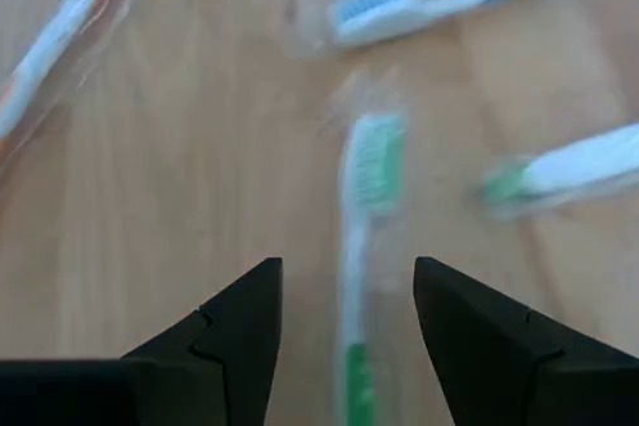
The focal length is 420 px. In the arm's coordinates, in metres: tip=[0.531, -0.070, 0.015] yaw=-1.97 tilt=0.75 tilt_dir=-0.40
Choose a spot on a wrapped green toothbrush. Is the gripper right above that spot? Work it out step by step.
Wrapped green toothbrush: pixel (365, 207)
Where the gripper would land: (344, 277)
Gap right in the image ≈ 0.007 m
Gap up in the image ≈ 0.020 m
Image right, in the arm's axes = (cos(yaw), sin(yaw)) = (cos(-1.97), sin(-1.97)) = (-0.389, -0.921)
Image up, in the arm's axes = (-sin(yaw), cos(yaw)) = (0.921, -0.389)
Move = gap right · image right + gap up · image up = 0.007 · (-0.389, -0.921) + 0.020 · (0.921, -0.389) = (0.016, -0.014) m
Goal = tip + move = (0.531, -0.070) + (0.016, -0.014) = (0.547, -0.084) m
Length of the move = √(0.016² + (-0.014)²) = 0.021 m
Lined up (within 0.02 m)? 0.021 ≥ 0.02, so no
